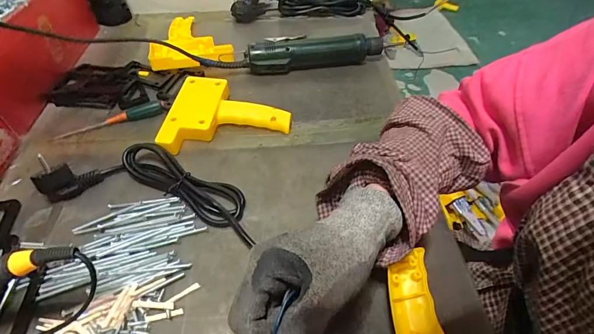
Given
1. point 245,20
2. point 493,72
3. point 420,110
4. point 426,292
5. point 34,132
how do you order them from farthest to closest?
point 245,20
point 34,132
point 420,110
point 493,72
point 426,292

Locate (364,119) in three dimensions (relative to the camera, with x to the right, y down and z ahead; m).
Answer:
(0.093, -0.065, 0.458)

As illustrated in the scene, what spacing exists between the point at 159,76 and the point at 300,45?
22.2 cm

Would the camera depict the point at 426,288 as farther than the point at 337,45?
No

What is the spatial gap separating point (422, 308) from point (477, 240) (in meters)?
1.002

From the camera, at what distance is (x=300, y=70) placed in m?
0.520

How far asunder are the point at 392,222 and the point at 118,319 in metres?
0.244

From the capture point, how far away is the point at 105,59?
0.561 m

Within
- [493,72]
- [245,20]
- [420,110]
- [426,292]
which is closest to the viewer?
[426,292]

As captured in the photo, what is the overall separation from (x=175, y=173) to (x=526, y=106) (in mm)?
355

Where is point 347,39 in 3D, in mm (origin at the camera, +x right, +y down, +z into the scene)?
(78, -197, 517)

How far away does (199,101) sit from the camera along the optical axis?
1.463 ft

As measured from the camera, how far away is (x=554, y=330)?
0.934ft

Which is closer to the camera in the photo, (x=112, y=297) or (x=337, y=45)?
(x=112, y=297)

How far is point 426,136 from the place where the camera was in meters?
0.330

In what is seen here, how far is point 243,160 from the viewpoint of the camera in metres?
0.409

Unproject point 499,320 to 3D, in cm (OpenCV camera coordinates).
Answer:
(22.7, 17.2, 37.6)

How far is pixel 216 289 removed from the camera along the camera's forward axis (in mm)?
310

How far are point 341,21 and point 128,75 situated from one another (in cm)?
38.0

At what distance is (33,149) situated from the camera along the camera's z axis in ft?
1.390

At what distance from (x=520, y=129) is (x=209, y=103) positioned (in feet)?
1.165

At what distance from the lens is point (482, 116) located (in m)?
0.334

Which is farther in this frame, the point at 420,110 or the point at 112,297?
the point at 420,110
